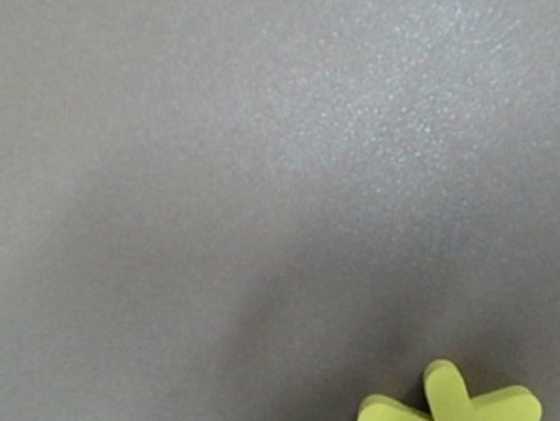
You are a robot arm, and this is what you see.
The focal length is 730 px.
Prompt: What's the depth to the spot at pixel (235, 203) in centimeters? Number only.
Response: 15.2

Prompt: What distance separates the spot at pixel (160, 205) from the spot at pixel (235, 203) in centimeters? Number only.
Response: 1.5

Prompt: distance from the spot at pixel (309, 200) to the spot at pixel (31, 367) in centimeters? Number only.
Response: 6.8

